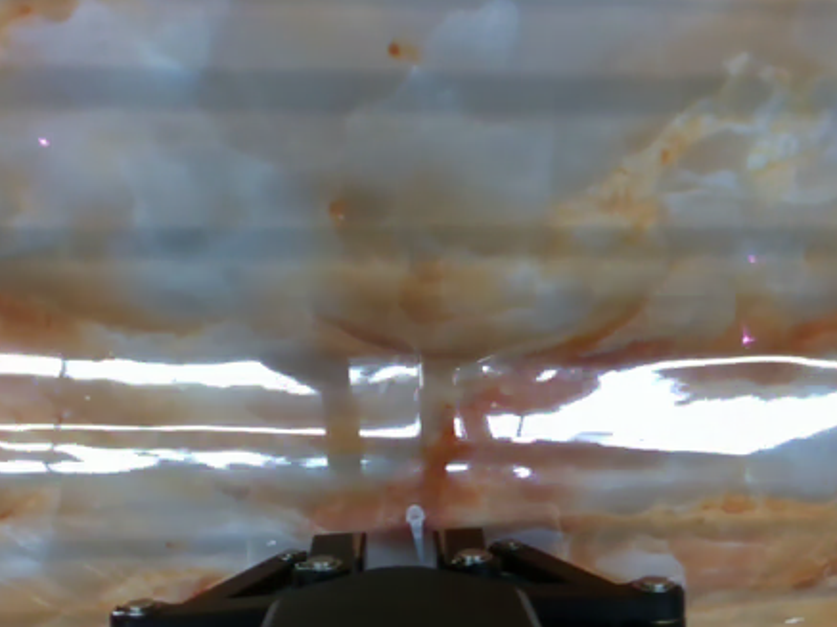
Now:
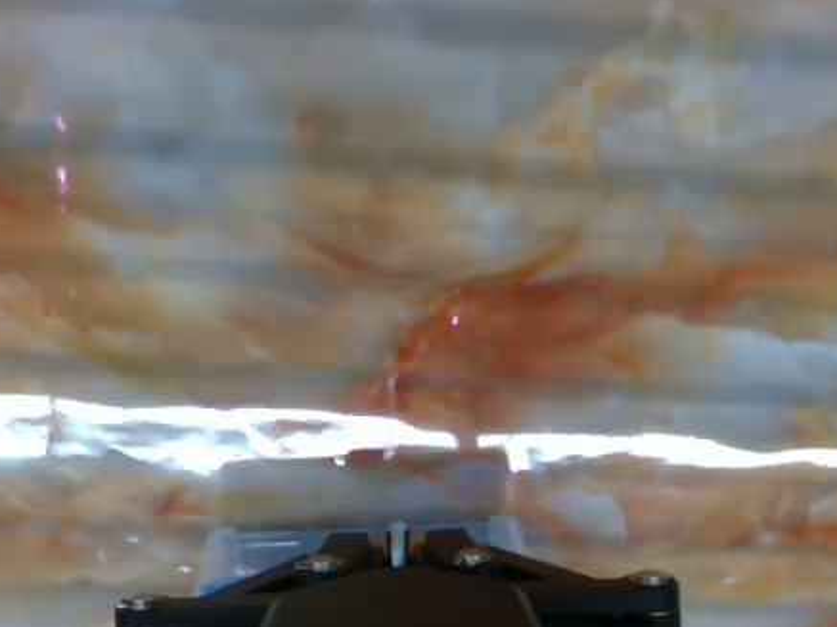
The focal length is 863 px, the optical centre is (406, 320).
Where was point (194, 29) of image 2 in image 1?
[210, 119]
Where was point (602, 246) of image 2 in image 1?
[667, 311]
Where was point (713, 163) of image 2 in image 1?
[791, 221]
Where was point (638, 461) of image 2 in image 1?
[701, 518]
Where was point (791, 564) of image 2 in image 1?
out of view
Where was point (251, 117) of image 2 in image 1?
[278, 207]
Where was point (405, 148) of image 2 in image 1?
[449, 227]
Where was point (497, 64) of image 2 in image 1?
[552, 133]
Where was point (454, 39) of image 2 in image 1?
[504, 110]
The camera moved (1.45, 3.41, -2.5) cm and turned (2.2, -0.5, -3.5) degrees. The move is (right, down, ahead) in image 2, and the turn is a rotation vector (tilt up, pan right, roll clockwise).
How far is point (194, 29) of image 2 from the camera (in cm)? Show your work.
Same point in image 1: (210, 119)
Lens distortion: small
With the camera's turn undone = (210, 119) rotated by (-2.2, 0.5, 3.5) degrees = (231, 143)
Disparity in y = 143 − 29 = 114 px
Pixels from centre = 143 − 320 = -177 px
Depth = (focal length × move down − pixels from centre × move ahead) / disparity = (863 × 3.41 − (-177) × (-2.5)) / 114 = (2942.83 − 442.5) / 114 = 2500.33 / 114 = 21.9 cm
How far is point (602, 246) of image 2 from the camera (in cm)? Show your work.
Same point in image 1: (667, 311)
Lens distortion: small
With the camera's turn undone = (667, 311) rotated by (-2.2, 0.5, 3.5) degrees = (674, 360)
Disparity in y = 360 − 246 = 114 px
Pixels from centre = 360 − 320 = 40 px
Depth = (focal length × move down − pixels from centre × move ahead) / disparity = (863 × 3.41 − 40 × (-2.5)) / 114 = (2942.83 − (-100)) / 114 = 3042.83 / 114 = 26.7 cm
